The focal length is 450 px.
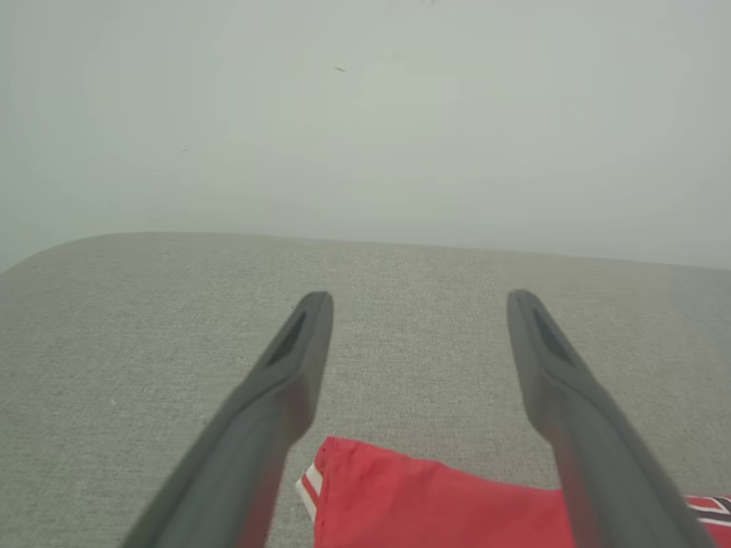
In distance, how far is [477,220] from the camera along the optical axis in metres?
0.651

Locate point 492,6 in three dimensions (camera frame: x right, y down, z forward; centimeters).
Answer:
(15.1, -32.4, 51.6)

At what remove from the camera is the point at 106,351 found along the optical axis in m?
0.329

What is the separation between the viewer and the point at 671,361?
1.014ft

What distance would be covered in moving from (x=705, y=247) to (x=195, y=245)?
0.728 m

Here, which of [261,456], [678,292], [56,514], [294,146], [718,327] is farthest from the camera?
[294,146]

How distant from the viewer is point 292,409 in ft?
0.263

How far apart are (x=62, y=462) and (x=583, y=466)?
276 millimetres

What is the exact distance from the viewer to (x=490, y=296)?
39.0 cm

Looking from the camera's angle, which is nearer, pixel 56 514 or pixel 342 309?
pixel 56 514

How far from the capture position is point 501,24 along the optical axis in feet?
1.717

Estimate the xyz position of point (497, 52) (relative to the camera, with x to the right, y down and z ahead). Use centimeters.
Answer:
(16.5, -28.0, 54.0)

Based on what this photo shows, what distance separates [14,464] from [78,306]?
15.7 centimetres

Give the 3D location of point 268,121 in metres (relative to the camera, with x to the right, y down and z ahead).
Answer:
(-0.127, -0.204, 0.619)

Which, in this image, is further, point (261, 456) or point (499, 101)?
point (499, 101)

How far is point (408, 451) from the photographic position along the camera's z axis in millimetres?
250

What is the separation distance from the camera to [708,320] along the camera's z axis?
358mm

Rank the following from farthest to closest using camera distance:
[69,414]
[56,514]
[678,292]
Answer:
[678,292], [69,414], [56,514]

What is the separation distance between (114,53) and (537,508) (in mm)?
684

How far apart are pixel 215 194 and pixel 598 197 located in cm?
55.9

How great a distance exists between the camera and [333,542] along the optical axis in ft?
0.614

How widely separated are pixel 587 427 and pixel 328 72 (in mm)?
589

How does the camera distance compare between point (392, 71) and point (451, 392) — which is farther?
point (392, 71)
